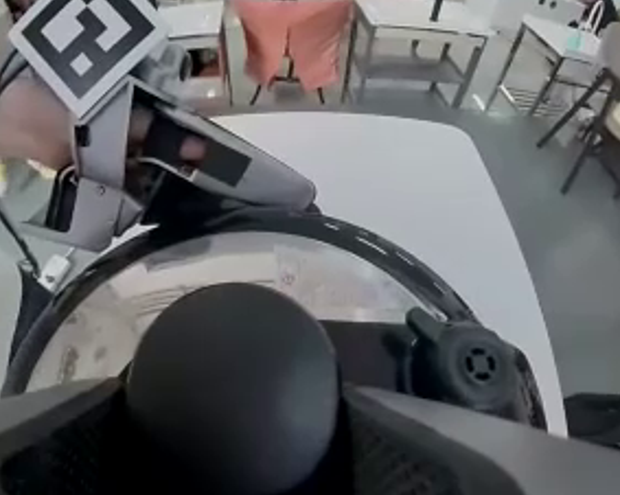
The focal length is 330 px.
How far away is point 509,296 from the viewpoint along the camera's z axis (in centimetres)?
41.4

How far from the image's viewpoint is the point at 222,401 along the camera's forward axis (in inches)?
2.90

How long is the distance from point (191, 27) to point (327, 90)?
3.354 ft

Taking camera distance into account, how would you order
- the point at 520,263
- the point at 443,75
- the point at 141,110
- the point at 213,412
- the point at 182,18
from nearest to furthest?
the point at 213,412
the point at 141,110
the point at 520,263
the point at 182,18
the point at 443,75

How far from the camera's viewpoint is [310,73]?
6.627ft

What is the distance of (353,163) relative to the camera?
0.533 m

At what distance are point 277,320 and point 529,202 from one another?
6.322ft

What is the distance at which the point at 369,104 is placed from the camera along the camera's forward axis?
1980mm

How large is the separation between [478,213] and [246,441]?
49.8 cm

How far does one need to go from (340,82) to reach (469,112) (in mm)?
897

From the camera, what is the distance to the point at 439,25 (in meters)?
1.511

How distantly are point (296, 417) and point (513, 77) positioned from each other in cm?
316.5

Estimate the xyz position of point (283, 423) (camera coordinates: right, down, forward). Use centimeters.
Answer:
(-0.5, 4.2, 7.6)

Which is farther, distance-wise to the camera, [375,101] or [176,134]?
[375,101]

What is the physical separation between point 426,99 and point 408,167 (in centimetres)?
180.9

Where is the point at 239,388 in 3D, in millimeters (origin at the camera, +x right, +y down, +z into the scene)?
(-16, 34, 75)

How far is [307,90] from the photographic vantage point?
2151 mm

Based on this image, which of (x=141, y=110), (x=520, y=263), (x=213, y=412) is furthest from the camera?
(x=520, y=263)

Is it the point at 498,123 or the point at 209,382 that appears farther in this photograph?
the point at 498,123

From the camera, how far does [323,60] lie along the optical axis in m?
1.964

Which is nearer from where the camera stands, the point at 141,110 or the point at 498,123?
the point at 141,110

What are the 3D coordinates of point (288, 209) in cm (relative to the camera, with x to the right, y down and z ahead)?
(-1.2, -2.2, 18.9)

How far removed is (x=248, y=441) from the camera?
0.073 m
